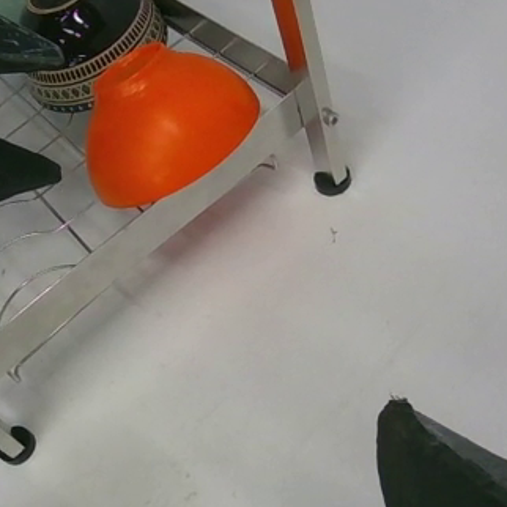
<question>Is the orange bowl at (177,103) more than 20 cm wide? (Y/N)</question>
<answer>N</answer>
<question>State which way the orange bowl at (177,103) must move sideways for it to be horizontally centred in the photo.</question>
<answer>right</answer>
